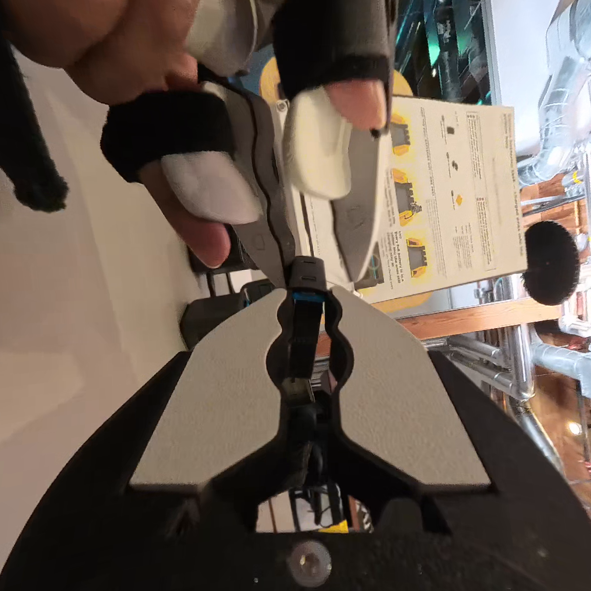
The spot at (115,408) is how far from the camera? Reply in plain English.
Around 7.1 inches.
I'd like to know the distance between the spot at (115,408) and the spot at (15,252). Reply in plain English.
approx 3.4 inches
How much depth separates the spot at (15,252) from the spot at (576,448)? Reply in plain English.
My estimate is 137.5 inches.
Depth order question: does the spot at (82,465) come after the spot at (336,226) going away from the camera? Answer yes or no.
No.
